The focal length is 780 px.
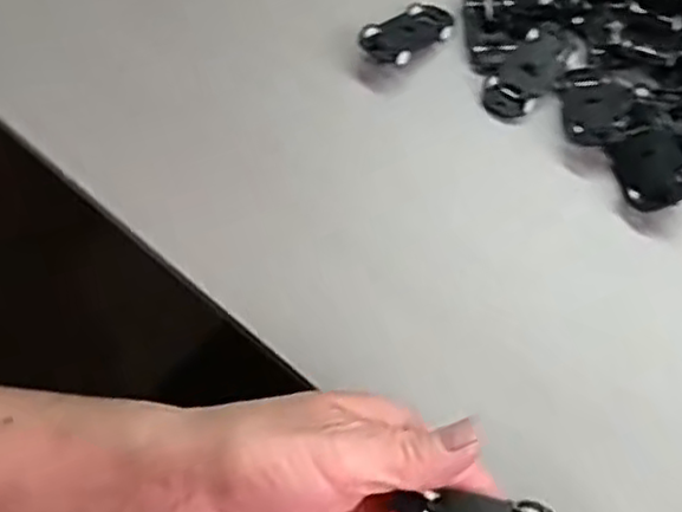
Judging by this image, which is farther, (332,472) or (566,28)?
(566,28)

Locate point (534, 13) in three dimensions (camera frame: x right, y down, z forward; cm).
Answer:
(11.5, -14.4, 44.7)

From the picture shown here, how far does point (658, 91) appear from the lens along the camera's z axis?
0.427 metres

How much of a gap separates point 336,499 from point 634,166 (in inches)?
9.14

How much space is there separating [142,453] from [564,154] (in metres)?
0.261

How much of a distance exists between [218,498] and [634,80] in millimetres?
316

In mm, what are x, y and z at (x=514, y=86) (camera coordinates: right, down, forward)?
(99, -96, 433)

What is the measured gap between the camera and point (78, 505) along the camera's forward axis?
1.016 feet

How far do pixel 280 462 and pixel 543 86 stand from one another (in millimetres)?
264

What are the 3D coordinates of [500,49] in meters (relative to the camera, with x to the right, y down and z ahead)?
(0.095, -0.123, 0.452)

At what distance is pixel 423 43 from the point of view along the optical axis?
460 mm

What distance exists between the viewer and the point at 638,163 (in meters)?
0.396

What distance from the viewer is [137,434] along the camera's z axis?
30.1cm

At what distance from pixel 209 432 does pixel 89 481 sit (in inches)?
2.01

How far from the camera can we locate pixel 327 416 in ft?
0.962

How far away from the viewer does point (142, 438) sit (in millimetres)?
299

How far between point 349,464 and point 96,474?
94mm

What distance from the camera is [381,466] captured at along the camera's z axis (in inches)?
11.20

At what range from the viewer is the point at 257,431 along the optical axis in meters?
0.290
